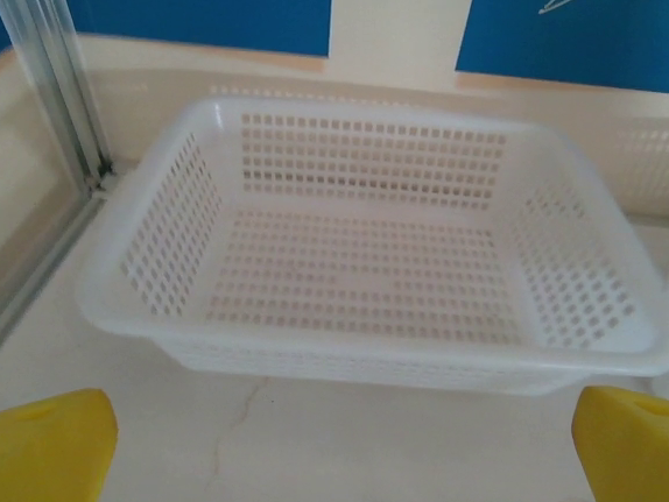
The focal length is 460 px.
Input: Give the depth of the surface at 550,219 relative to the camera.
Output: I'd estimate 15.2 in.
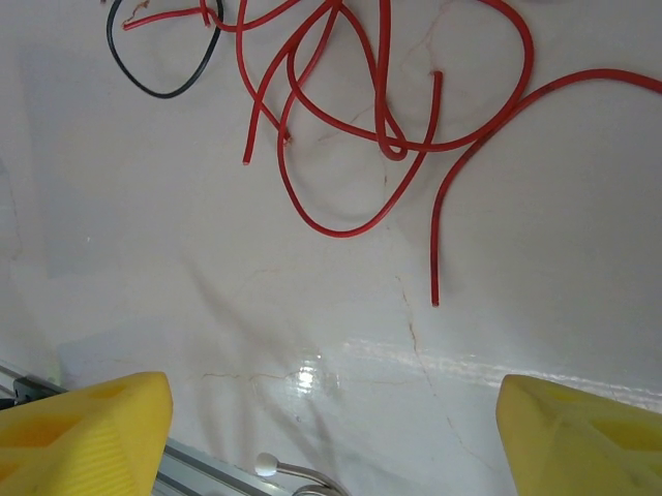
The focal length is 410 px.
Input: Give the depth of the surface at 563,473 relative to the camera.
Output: I'd estimate 2.7 in.
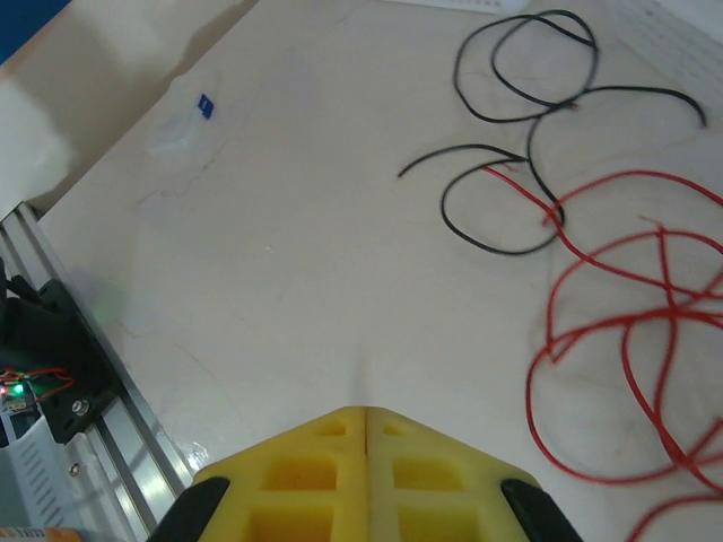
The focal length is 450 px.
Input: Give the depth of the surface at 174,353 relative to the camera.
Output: I'd estimate 15.2 in.
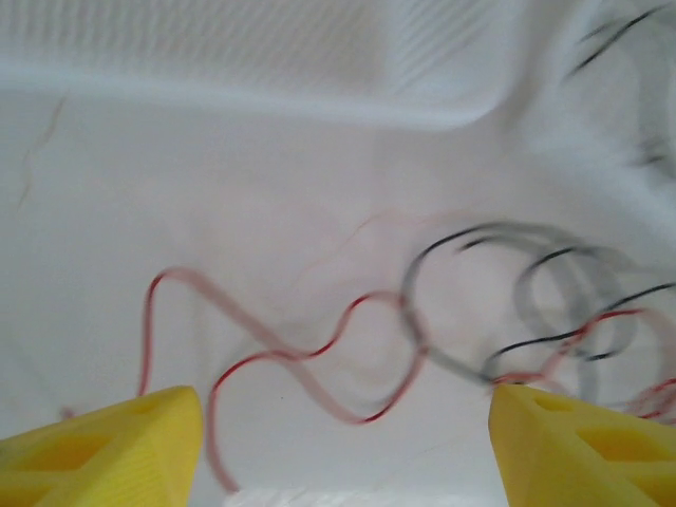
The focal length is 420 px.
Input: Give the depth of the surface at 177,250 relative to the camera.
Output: I'd estimate 10.7 in.
